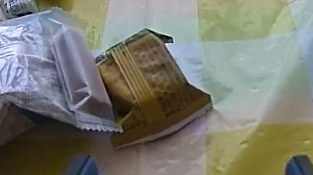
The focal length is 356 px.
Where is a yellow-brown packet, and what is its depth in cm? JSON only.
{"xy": [153, 86], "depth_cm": 15.8}
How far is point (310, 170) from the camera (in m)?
0.104
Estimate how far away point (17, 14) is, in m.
0.211
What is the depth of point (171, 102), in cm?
15.9
